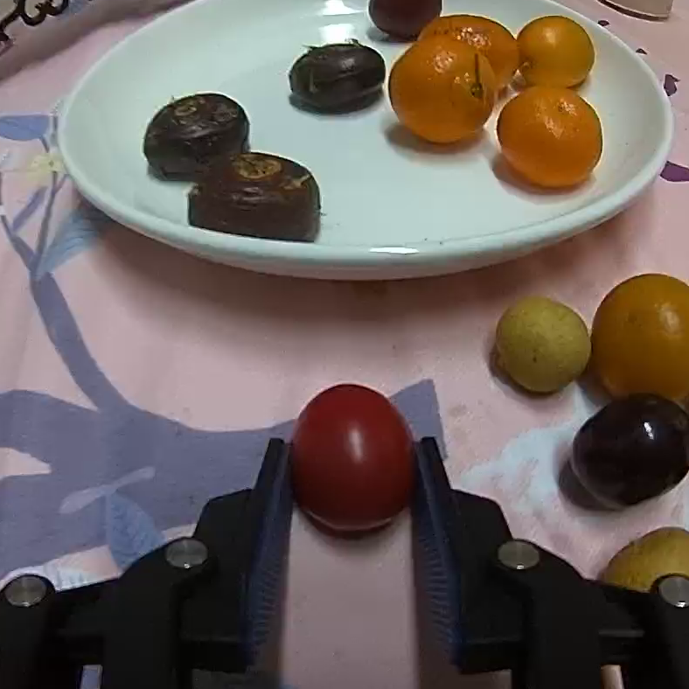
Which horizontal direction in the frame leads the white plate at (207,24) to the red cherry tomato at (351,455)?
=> right
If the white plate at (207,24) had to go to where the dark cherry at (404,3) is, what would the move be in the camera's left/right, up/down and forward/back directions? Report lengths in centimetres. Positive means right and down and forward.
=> [+10.8, -0.2, -1.3]
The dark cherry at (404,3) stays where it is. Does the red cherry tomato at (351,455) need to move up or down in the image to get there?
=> up
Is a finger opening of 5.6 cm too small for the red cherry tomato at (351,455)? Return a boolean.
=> false
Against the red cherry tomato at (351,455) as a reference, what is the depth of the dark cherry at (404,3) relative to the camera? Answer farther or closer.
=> farther
